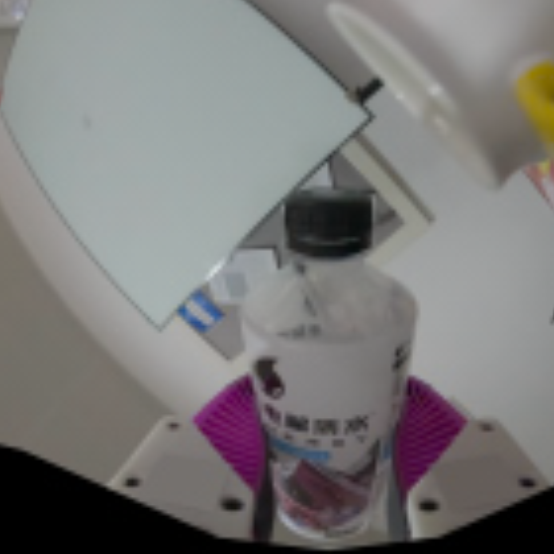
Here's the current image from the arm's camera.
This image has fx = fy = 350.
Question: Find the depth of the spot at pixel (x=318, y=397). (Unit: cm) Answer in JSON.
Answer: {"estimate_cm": 9.8}

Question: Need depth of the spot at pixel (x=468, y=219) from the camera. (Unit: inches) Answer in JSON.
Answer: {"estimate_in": 38.2}

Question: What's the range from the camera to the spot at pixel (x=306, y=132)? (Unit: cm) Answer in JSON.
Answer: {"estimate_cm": 58.8}

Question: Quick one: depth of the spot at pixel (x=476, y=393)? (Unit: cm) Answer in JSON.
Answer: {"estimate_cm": 127.6}

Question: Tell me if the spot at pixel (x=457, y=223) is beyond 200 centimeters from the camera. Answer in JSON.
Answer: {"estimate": false}

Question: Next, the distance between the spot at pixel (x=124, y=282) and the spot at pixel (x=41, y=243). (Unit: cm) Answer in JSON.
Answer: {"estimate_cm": 105.0}

